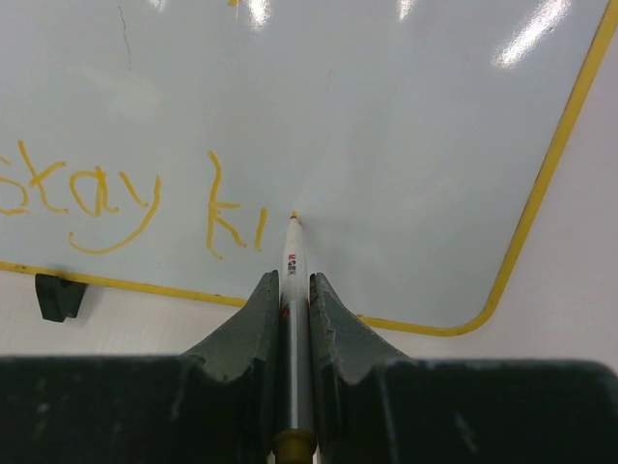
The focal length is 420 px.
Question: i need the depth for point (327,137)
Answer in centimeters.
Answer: About 19.7 cm.

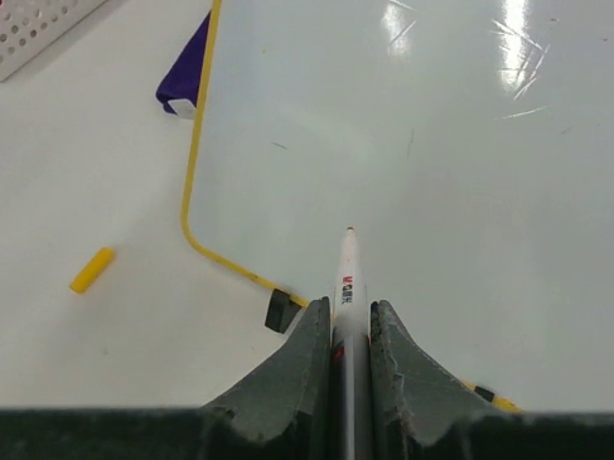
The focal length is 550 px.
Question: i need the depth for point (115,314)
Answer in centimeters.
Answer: About 43.8 cm.

